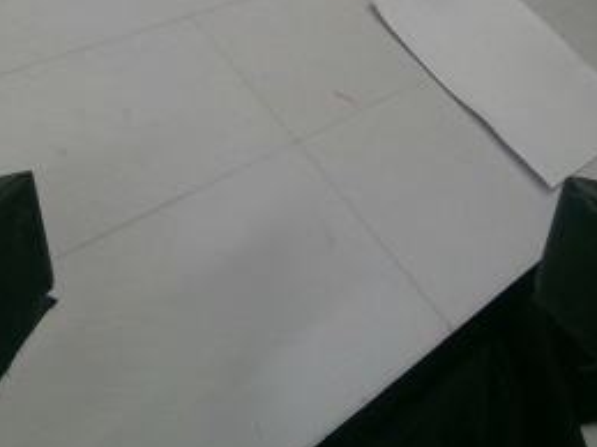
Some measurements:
Q: Can you tell how far the paper seen at (510, 70) is from the camera?
A: About 30.0cm
Q: Check the photo: how much farther is point (24, 1) than point (259, 365)?
A: About 5.5cm
Q: Point (381, 220) or point (137, 279): which one is farther away from the camera?
A: Point (381, 220)
Q: What's farther from the viewpoint: point (284, 61) or point (254, 383)?
A: Point (284, 61)
Q: depth of point (529, 194)
A: About 25.6cm
Q: Give me the direct distance from point (24, 1) to the paper seen at (510, 70).
A: About 26.3cm
Q: How distant is point (259, 365) from point (529, 194)?
A: About 16.3cm
